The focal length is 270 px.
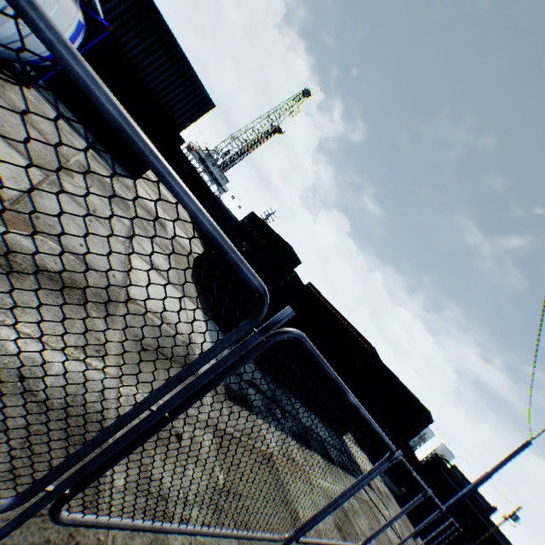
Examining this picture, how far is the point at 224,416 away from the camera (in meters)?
5.05

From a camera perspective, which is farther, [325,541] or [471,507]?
[471,507]

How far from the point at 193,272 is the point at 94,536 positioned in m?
9.10

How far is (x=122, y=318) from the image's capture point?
4.29m

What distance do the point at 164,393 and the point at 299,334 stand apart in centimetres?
89

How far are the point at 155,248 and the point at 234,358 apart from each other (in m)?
7.63

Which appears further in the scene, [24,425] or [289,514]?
[289,514]

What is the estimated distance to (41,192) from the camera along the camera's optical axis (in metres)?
4.70

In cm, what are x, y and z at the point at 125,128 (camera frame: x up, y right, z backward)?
(50, -50, -94)

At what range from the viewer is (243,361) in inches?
68.2

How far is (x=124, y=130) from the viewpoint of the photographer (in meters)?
0.94

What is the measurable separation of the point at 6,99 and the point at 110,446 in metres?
8.25

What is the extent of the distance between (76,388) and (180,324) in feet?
11.1

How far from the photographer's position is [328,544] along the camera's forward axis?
16.2 feet

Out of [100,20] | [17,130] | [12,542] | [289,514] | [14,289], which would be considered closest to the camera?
[14,289]

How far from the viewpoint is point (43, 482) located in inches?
62.0

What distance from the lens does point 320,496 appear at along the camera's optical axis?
6566 millimetres

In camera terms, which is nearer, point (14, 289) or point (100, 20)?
point (14, 289)

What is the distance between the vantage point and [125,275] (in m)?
5.39

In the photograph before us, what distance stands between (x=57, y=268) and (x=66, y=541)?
3.07m

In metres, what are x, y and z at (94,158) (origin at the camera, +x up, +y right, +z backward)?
(3.84, -6.00, -9.20)

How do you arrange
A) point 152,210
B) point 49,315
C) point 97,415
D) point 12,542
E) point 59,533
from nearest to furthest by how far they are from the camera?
point 12,542
point 59,533
point 97,415
point 49,315
point 152,210

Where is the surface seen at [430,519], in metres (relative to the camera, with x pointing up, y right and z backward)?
(-7.68, 4.92, -8.49)
